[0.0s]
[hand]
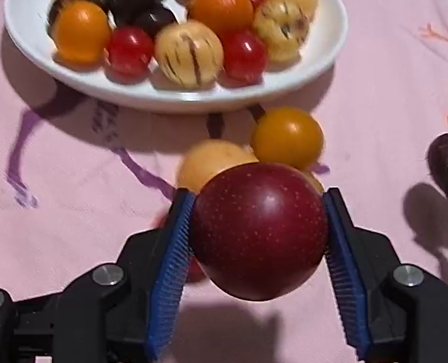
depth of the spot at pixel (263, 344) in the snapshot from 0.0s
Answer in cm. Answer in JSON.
{"result_cm": 16.2}
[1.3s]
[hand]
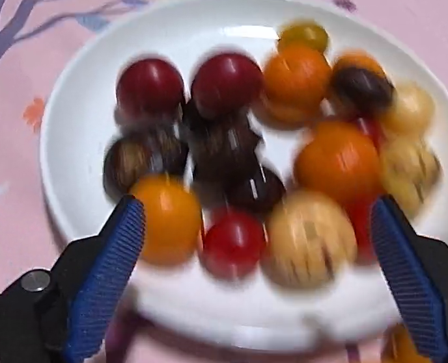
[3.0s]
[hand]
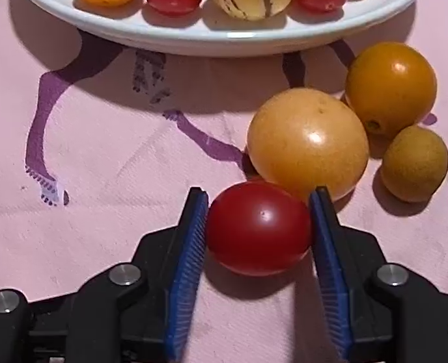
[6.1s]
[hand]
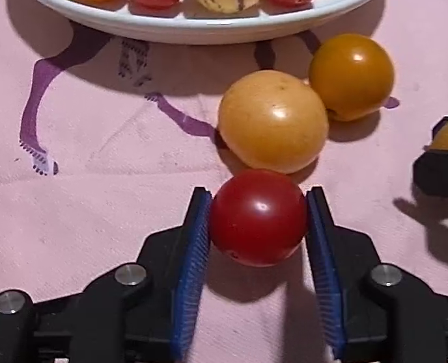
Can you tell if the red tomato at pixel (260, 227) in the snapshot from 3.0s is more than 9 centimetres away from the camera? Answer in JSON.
{"result": true}
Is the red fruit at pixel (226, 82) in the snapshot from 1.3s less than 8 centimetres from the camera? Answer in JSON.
{"result": false}
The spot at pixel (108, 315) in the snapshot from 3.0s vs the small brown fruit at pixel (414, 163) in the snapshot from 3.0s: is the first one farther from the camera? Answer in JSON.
{"result": false}
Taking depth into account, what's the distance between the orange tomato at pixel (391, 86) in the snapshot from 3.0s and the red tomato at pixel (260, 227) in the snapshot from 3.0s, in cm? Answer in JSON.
{"result_cm": 7.4}
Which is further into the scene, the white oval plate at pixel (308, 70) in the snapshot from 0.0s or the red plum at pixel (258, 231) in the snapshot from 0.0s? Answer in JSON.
{"result": "white oval plate"}
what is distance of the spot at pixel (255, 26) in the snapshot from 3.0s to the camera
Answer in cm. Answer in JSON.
{"result_cm": 17.5}
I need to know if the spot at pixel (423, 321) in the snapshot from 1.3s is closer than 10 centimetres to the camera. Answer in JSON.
{"result": true}
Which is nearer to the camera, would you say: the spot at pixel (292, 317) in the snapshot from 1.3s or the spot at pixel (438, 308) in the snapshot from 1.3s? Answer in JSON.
{"result": "spot at pixel (438, 308) in the snapshot from 1.3s"}
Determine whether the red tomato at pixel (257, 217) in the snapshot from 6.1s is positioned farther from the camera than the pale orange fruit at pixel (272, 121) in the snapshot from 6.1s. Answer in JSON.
{"result": false}
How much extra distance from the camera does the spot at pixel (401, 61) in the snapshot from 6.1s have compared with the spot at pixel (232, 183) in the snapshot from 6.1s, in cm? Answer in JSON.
{"result_cm": 7.7}
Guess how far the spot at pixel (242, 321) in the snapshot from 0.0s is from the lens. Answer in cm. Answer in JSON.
{"result_cm": 16.8}
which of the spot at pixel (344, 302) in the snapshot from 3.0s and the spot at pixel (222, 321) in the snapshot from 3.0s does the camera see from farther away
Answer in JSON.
{"result": "spot at pixel (222, 321) in the snapshot from 3.0s"}
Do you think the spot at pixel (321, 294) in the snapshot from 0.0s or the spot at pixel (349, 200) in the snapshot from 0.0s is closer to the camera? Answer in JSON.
{"result": "spot at pixel (321, 294) in the snapshot from 0.0s"}
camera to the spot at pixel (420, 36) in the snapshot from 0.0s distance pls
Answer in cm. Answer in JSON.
{"result_cm": 32.3}
